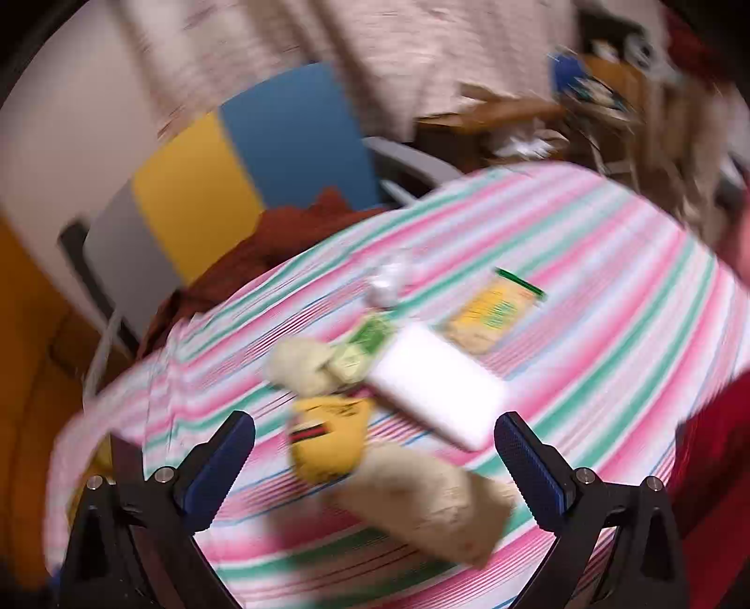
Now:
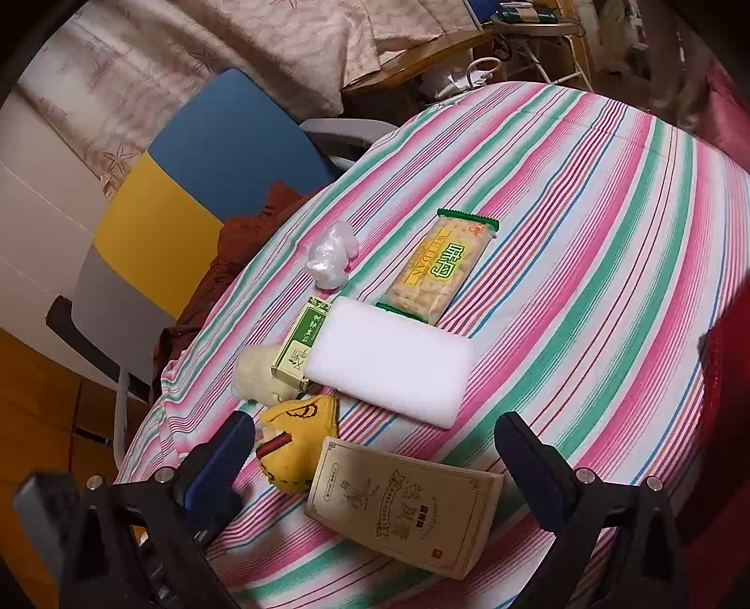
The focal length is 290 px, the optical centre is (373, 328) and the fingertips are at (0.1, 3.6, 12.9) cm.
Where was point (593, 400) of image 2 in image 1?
[590, 451]
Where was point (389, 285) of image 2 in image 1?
[441, 319]
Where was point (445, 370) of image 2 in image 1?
[482, 402]
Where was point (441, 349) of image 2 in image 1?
[484, 385]
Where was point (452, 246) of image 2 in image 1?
[503, 303]
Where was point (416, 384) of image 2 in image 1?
[462, 408]
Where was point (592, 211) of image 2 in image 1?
[618, 304]
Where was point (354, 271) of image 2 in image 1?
[407, 297]
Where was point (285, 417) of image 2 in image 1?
[321, 410]
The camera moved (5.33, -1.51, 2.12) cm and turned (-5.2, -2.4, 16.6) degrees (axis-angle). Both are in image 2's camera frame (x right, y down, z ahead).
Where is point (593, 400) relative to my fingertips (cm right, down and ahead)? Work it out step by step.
In image 1: (590, 451)
Lens distortion: too large to triangulate
Depth by eye ≈ 13.0 cm
Right of the camera ≈ 12.9 cm
Down from the camera ≈ 4.2 cm
From the fingertips = (right, down, depth) - fingertips = (12.9, 4.2, 13.0) - (0.1, 3.6, 12.9) = (12.8, 0.6, 0.1) cm
Between the fingers? no
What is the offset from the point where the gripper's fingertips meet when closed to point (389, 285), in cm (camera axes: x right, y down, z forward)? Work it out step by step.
In image 1: (441, 319)
Lens distortion: small
With the camera's turn undone = (441, 319) rotated by (5.2, 2.4, -16.6) degrees = (445, 271)
Parallax in x = 445 - 389 = 56 px
Pixels from centre = 445 - 373 = 72 px
Depth = (focal length · move right - pixels from centre · move ahead) / parallax = (290 · 5.33 - 72 · 2.12) / 56 = (1545.7 - 152.64) / 56 = 1393.06 / 56 = 24.9 cm
Right of the camera = (x - centre x) · depth / focal length = (389 - 373) · 24.9 / 290 = 1.4 cm
Down from the camera = (y - centre y) · depth / focal length = (285 - 328) · 24.9 / 290 = -3.7 cm
From the fingertips = (right, down, depth) - fingertips = (1.4, -3.7, 24.9) - (0.1, 3.6, 12.9) = (1.3, -7.3, 12.0) cm
Between the fingers? no
